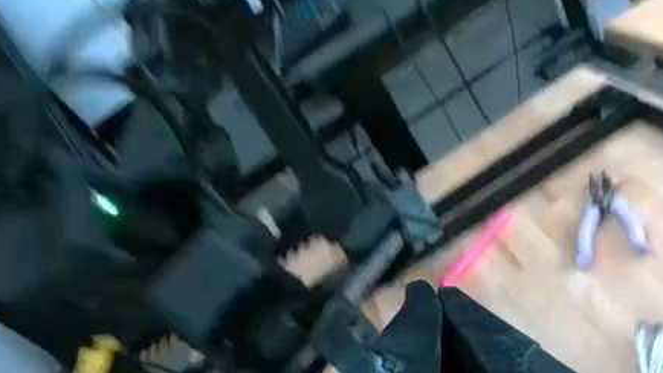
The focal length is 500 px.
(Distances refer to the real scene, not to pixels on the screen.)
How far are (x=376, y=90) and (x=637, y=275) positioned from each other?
1.570ft

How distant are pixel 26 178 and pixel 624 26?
0.775m

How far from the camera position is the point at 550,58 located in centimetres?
165.0

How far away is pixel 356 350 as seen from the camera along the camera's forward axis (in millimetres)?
229

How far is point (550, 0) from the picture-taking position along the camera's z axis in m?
1.697

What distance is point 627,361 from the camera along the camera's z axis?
359 mm

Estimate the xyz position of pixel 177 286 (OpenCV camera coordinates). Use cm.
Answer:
(-6.9, 4.6, 23.1)

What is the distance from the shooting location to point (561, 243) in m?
0.474

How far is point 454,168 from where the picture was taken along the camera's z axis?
65.4cm

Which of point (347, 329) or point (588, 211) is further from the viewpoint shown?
point (588, 211)

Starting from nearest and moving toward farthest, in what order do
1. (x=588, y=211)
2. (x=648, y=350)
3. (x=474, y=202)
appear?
(x=648, y=350), (x=588, y=211), (x=474, y=202)

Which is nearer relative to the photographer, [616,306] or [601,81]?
[616,306]

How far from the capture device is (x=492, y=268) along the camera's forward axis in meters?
0.507

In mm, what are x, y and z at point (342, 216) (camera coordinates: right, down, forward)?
(14, 34, 552)

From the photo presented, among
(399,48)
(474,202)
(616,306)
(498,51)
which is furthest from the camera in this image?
(498,51)

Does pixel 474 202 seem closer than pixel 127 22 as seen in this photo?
No

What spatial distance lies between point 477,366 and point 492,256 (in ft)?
1.573

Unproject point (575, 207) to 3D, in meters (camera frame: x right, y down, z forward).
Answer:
(0.257, 0.021, 0.495)

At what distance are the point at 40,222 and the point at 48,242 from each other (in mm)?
10

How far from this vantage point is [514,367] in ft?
0.211

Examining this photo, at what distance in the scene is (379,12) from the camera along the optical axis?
740mm

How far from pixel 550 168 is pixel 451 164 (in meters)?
0.148
